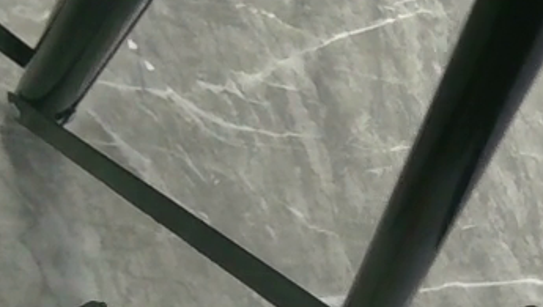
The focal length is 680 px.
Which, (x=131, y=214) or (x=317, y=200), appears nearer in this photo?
(x=131, y=214)

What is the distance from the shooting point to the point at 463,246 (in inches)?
14.12

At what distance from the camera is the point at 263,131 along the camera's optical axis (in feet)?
1.047

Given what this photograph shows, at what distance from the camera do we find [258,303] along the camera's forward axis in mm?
299

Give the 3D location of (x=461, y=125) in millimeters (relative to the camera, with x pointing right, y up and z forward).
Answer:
(30, 4, 106)

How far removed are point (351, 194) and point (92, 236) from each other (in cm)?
12.7

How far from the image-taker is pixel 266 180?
0.312 m

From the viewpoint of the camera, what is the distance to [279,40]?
1.109ft

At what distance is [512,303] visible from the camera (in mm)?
365

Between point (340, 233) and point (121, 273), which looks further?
point (340, 233)

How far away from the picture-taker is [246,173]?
308 mm

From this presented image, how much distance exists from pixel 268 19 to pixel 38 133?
12.6cm

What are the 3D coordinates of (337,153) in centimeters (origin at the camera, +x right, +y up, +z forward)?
(3.3, -0.1, 33.6)

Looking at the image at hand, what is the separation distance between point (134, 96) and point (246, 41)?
0.064 meters

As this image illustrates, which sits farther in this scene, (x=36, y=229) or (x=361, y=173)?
(x=361, y=173)

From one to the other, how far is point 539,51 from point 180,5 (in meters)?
0.240

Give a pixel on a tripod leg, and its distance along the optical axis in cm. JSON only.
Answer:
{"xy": [443, 147], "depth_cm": 10.9}

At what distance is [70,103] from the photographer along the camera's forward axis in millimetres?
242
